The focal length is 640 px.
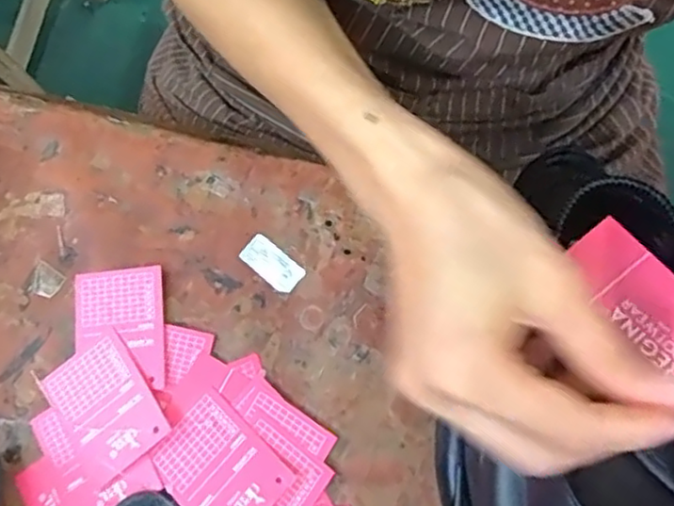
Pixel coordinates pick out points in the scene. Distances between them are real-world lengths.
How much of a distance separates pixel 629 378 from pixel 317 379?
0.672 ft

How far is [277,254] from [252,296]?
0.030 m

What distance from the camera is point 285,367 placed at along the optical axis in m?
0.400

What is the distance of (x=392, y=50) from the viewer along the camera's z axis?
36.9cm

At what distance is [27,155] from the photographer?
41.7 cm

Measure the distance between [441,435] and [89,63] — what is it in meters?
1.046

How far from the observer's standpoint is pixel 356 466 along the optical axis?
15.41 inches

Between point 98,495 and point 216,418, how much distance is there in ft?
0.253

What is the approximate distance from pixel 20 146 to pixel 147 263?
0.408 feet

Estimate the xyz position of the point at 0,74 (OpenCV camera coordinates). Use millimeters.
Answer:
(-544, -286, 963)

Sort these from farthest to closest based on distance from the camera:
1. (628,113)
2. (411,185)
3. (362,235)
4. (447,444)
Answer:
(628,113) → (362,235) → (447,444) → (411,185)

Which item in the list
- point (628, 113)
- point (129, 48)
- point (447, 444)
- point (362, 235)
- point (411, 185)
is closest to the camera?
point (411, 185)

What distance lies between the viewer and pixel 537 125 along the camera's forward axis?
454 millimetres

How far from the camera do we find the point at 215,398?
0.391m

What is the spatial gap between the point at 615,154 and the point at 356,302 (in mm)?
249

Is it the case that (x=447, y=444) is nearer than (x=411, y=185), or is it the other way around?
(x=411, y=185)

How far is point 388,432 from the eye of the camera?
39.6 cm

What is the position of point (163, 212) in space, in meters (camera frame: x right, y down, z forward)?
(-0.115, -0.027, 0.413)

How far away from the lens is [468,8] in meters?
0.315

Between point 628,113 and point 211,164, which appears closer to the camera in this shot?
point 211,164

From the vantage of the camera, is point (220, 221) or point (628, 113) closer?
point (220, 221)

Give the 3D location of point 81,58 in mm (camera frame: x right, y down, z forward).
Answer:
(-490, -370, 1150)

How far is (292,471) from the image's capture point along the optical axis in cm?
38.0
